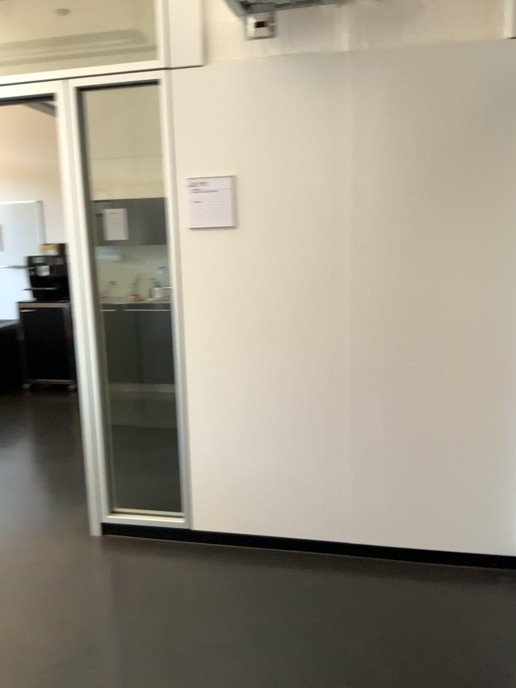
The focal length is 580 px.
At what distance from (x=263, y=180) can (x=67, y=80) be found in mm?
986

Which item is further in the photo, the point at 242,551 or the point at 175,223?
the point at 242,551

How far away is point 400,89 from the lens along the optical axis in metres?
2.25

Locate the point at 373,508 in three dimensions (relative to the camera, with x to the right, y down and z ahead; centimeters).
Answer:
(51, 74, 257)

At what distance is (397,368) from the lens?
96.1 inches

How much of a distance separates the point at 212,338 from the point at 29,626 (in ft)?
4.39

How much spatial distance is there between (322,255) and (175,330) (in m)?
0.75

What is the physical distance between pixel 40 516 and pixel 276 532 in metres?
1.32

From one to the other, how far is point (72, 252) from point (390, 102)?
151 cm

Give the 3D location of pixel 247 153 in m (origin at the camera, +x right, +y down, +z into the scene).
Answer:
(-0.05, -0.79, 2.41)

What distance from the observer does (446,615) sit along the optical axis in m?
2.21

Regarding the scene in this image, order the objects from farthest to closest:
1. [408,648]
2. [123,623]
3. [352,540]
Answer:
[352,540] > [123,623] > [408,648]

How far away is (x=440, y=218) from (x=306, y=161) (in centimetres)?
59

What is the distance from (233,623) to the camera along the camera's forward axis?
2.18 meters

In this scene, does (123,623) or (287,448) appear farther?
(287,448)

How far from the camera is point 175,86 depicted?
243cm

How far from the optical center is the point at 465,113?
2.21 m

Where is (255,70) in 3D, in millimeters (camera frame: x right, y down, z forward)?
(-15, -1108, 2350)

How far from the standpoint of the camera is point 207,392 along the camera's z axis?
263 centimetres

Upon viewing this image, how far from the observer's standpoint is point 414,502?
2.52 metres

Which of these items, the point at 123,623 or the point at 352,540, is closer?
the point at 123,623

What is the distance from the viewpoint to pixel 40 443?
4289mm

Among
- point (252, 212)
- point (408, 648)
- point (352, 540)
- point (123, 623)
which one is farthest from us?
point (352, 540)
